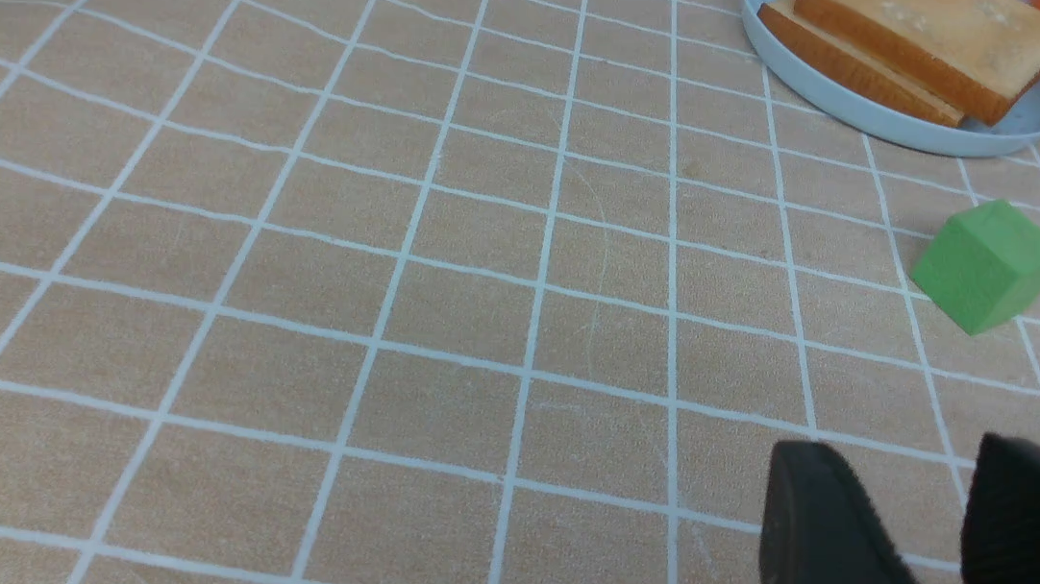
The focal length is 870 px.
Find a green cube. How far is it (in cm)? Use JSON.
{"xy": [990, 264], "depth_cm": 32.2}
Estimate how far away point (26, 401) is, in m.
0.232
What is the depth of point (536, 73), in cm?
39.5
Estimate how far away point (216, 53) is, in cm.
35.2
